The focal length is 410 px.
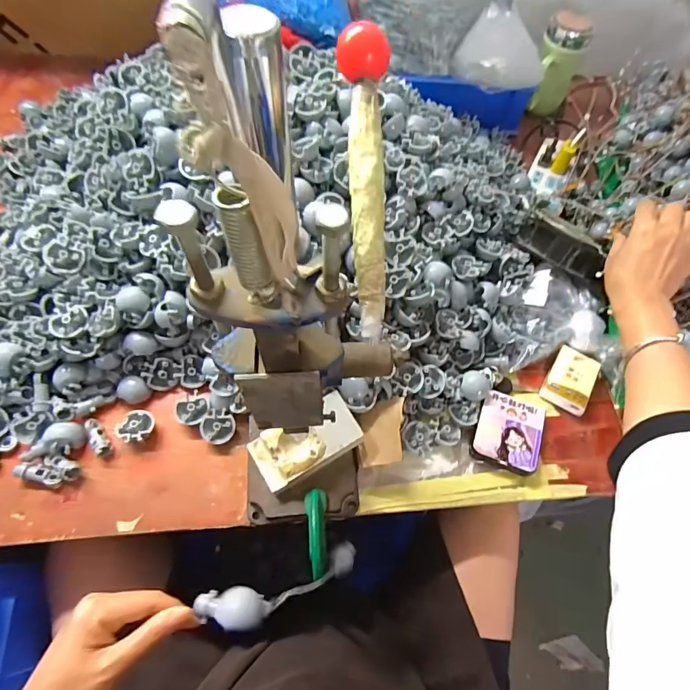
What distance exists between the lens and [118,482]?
45.3 centimetres

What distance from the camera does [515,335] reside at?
0.503m

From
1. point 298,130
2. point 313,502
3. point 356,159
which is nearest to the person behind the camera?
point 356,159

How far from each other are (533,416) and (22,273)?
622mm

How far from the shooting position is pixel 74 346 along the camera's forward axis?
1.527ft

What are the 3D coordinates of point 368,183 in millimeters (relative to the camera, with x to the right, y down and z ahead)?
(18, -110, 293)

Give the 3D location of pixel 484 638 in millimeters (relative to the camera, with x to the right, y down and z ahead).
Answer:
(161, 338, 430)

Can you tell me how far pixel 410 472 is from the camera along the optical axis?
0.454 m

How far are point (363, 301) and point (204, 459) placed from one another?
28.4 centimetres

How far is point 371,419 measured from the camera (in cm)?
45.2

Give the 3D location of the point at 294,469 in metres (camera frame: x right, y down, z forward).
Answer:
(-0.049, 0.126, 0.400)

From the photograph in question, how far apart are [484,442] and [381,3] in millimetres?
731

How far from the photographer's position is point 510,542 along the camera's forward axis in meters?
0.495

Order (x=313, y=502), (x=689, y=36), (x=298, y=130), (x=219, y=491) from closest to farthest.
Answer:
(x=313, y=502)
(x=219, y=491)
(x=298, y=130)
(x=689, y=36)

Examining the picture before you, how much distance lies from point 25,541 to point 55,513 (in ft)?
0.108

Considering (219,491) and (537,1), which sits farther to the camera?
(537,1)

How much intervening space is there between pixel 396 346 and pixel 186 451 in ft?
0.872

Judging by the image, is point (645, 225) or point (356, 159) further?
point (645, 225)

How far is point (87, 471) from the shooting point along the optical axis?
1.499ft

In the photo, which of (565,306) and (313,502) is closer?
(313,502)

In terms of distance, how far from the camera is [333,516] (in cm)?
42.1

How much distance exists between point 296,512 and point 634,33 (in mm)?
1192

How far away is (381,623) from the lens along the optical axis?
0.496 meters
